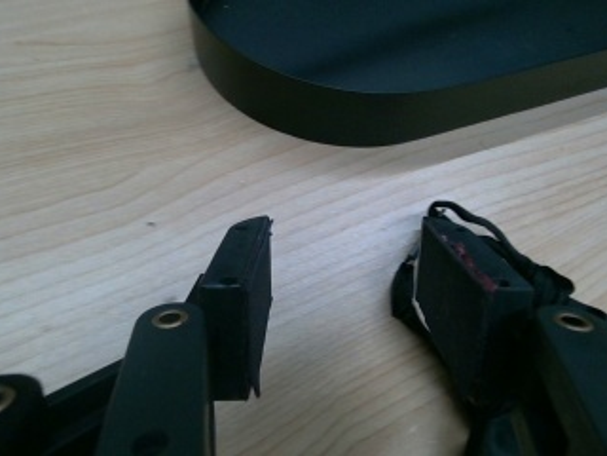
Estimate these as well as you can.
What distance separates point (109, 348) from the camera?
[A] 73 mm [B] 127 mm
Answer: B
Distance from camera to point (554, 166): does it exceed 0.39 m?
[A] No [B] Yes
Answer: A
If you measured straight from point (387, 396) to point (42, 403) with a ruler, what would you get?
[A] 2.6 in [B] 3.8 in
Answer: B
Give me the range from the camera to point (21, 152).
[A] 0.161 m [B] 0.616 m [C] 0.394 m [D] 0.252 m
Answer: A
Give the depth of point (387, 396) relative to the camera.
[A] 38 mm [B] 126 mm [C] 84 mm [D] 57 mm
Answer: B
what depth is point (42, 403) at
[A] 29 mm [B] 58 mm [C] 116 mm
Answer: B
